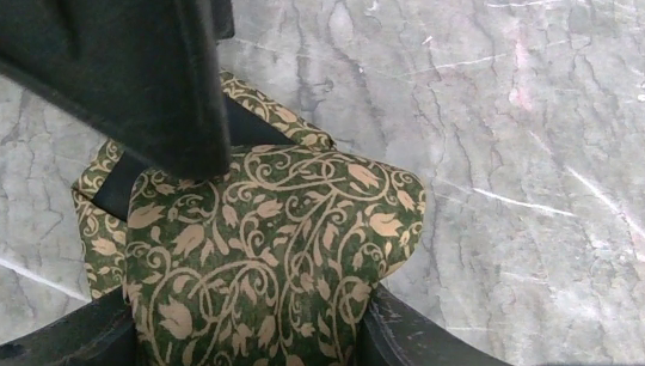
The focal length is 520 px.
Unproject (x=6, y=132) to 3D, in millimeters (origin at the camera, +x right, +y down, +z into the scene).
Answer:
(-103, -17, 162)

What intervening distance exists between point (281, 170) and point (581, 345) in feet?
0.35

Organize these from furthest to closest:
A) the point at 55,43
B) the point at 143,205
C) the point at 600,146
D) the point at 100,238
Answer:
the point at 600,146 → the point at 100,238 → the point at 143,205 → the point at 55,43

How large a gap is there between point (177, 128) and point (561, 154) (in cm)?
12.8

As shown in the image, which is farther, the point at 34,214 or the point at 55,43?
the point at 34,214

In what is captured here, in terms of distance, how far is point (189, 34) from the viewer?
0.08 metres

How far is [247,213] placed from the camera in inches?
4.30

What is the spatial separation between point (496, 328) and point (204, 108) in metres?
0.11

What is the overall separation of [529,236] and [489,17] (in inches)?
2.95

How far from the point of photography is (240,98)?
0.545ft

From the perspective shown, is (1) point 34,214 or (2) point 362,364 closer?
(2) point 362,364

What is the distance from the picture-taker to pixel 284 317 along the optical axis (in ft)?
0.33

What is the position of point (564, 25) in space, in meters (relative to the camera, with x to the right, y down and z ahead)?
(0.081, -0.053, 0.181)

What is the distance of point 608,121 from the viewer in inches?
6.84

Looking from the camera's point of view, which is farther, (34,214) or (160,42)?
(34,214)

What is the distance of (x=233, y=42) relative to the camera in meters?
0.17

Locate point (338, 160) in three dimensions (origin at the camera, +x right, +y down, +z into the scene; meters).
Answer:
(0.003, -0.005, 0.118)

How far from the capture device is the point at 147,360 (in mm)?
94

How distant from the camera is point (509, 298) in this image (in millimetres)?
158

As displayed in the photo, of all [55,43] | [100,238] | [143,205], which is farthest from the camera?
[100,238]

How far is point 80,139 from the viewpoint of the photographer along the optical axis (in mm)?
162

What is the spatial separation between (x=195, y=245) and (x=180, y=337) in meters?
0.02

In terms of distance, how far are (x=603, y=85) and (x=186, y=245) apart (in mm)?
147
